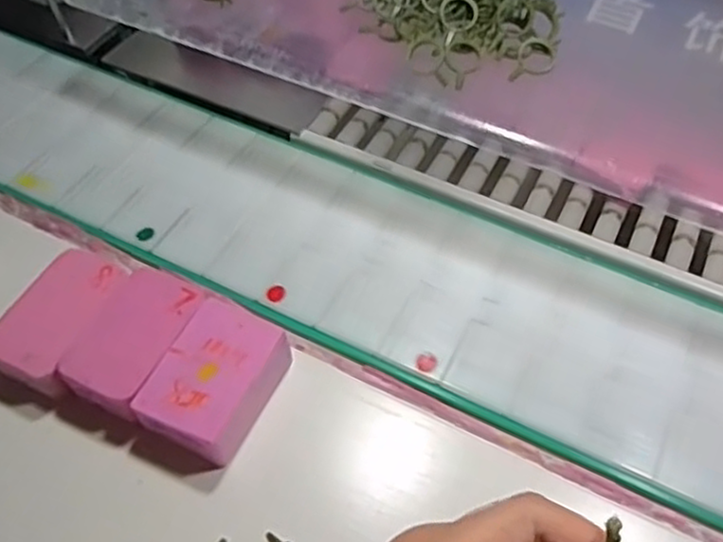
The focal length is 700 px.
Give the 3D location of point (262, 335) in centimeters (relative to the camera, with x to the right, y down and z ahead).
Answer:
(-5.0, 3.2, 36.7)

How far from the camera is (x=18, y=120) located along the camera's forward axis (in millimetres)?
509

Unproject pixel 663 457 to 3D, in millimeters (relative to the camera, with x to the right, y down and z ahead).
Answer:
(151, 92, 343)

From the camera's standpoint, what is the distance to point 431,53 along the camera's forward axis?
14.78 inches

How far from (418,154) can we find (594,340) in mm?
177

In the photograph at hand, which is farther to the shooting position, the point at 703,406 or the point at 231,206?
the point at 231,206

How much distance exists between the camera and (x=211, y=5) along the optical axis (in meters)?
0.41

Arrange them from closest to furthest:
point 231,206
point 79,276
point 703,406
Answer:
point 703,406
point 79,276
point 231,206

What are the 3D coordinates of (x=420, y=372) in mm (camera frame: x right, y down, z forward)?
(33, 53, 375)

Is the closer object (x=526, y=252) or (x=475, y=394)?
(x=475, y=394)

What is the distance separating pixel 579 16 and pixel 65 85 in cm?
36.4

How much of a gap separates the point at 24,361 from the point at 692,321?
0.35 metres

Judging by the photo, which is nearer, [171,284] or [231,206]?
[171,284]

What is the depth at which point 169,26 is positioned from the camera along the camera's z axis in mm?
409

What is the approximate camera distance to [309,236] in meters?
0.43

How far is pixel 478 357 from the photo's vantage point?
1.242ft

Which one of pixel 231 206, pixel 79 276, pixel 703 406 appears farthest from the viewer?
pixel 231 206

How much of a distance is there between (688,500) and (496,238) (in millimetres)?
175

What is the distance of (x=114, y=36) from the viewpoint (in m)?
0.56

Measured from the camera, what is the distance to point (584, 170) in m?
0.45

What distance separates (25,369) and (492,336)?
0.24m

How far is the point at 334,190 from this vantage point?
45.0 cm

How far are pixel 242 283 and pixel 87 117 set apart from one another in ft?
0.62
